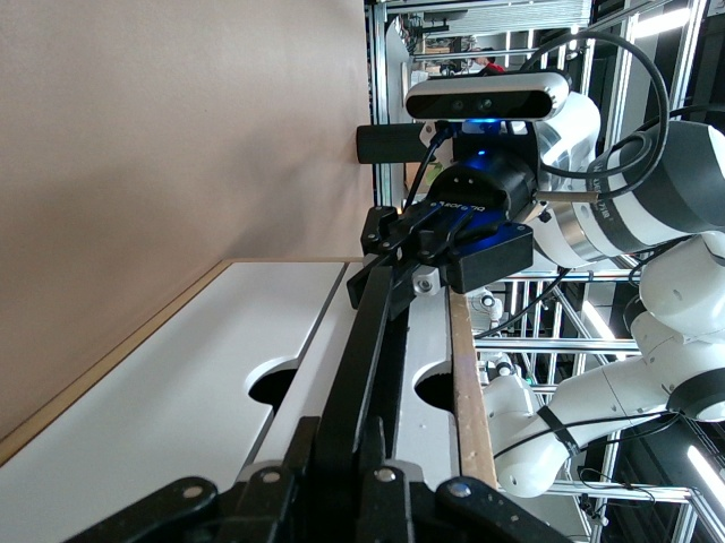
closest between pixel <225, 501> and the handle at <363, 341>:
Pixel <225, 501>.
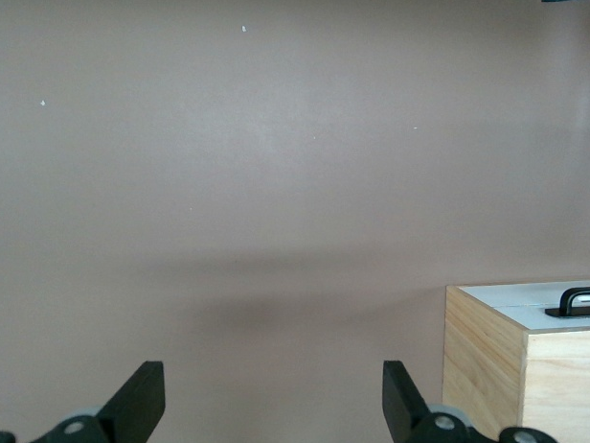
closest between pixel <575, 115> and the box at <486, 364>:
The box at <486, 364>.
